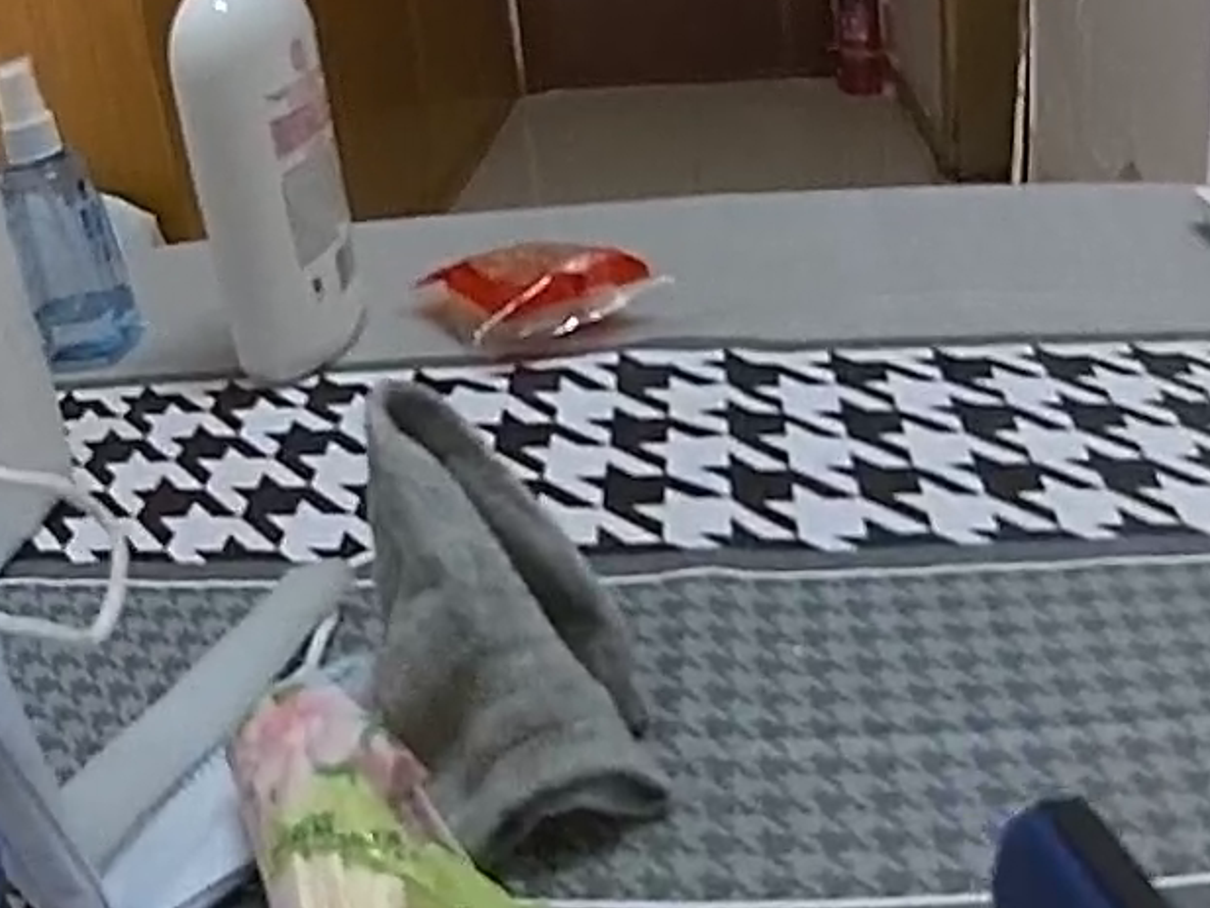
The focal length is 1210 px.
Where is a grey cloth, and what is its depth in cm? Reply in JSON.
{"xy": [504, 655], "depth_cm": 22.2}
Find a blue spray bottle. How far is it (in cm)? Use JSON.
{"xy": [53, 224], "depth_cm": 45.7}
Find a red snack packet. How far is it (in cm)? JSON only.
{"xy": [544, 287], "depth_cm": 41.6}
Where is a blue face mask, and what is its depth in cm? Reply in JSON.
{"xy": [153, 887], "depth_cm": 22.1}
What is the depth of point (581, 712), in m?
0.22
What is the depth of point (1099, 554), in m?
0.28
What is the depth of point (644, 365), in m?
0.40
